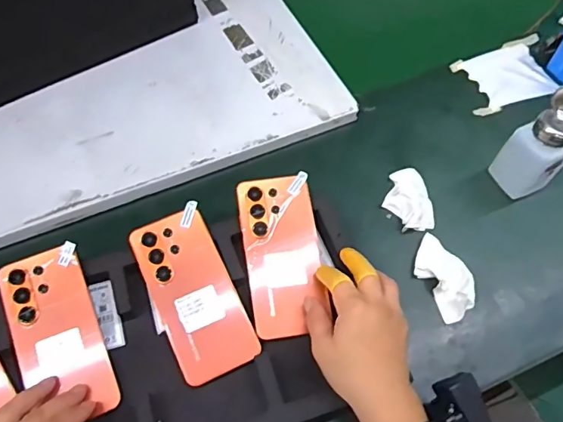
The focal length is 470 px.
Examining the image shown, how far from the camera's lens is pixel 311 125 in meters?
0.599

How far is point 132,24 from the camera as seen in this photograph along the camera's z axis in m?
0.645

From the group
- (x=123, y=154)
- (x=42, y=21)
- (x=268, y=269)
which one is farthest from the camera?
(x=42, y=21)

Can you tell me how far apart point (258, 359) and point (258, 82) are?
0.365m

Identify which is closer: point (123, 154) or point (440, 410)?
point (440, 410)

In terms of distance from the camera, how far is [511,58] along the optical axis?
0.687 meters

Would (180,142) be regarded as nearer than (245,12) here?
Yes

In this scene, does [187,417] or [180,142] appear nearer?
[187,417]

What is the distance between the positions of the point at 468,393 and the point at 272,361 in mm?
173

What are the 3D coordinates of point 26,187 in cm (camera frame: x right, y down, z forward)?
(-29.0, -2.6, 53.5)

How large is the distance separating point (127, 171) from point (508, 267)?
450 millimetres

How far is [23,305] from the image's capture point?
443 mm

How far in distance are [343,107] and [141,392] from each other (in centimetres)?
40.9

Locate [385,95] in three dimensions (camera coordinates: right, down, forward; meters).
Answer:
(0.141, -0.155, 0.650)

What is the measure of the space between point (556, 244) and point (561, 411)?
33.3cm

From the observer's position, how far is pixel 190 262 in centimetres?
47.7

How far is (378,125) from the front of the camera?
620 mm

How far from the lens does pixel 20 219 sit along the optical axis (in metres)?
0.510

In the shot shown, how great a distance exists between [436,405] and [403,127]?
0.353 metres

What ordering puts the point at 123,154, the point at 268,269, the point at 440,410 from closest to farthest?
the point at 440,410, the point at 268,269, the point at 123,154

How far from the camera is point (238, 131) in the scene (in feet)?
1.921

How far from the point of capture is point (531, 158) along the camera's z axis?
525 millimetres

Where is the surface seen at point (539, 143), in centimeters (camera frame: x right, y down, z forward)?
(27.6, -7.2, 51.5)
